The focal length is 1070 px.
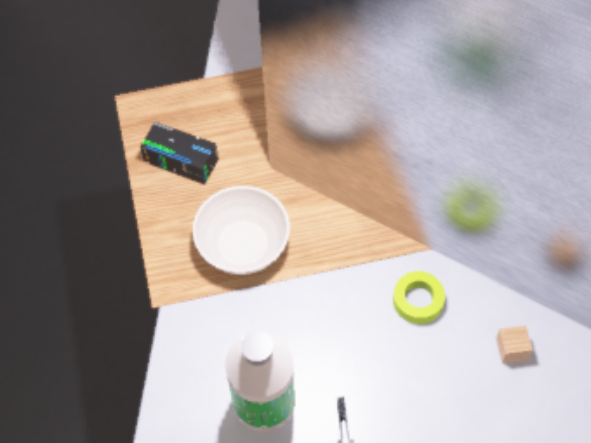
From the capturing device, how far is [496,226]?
3.632ft

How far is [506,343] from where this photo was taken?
3.736 ft

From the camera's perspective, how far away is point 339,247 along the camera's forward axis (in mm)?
1226

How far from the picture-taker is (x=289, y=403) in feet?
3.578

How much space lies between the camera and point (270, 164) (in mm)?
1277

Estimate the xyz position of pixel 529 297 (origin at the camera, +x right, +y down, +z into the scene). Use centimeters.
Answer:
(25.8, 8.5, 119.2)

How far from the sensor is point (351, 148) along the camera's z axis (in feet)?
3.725

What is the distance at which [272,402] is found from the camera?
1.045m

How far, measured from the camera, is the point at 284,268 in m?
1.214

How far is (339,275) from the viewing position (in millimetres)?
1211
